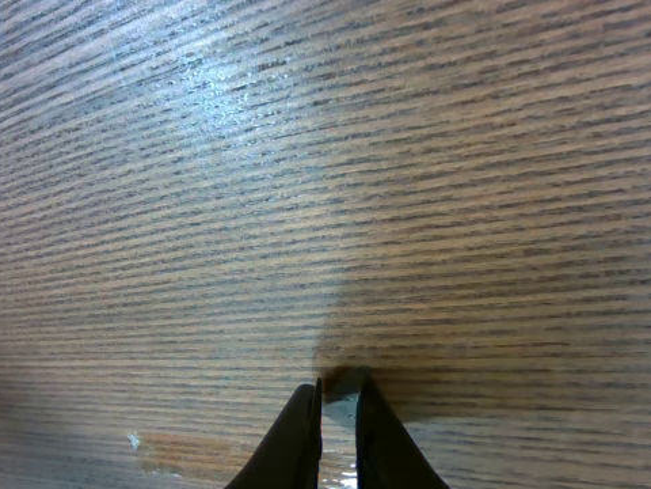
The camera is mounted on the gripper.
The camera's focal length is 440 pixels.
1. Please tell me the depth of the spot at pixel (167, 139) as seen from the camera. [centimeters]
Roughly 8.6 centimeters.
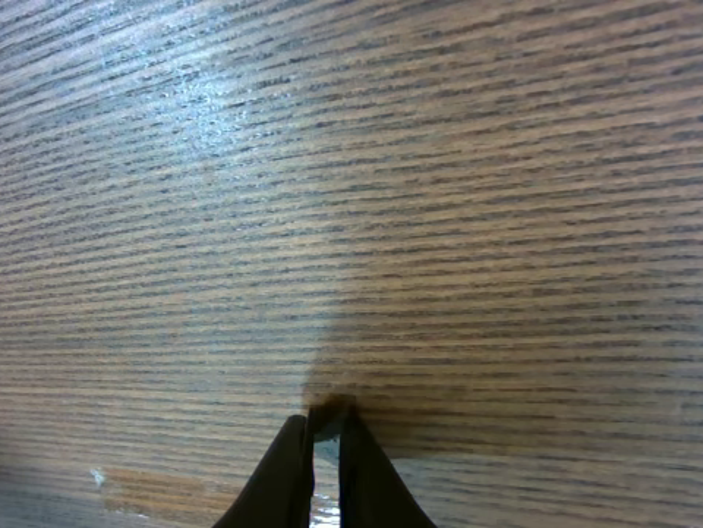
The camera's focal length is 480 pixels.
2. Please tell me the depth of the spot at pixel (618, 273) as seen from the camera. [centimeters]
Roughly 7.2 centimeters.
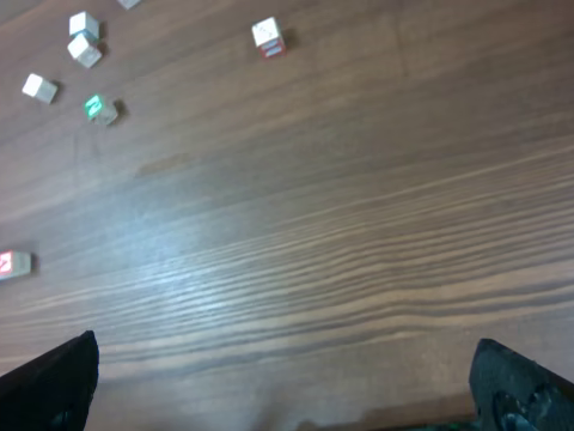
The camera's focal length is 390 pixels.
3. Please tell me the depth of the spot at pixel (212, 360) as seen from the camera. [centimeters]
Roughly 44.9 centimeters.
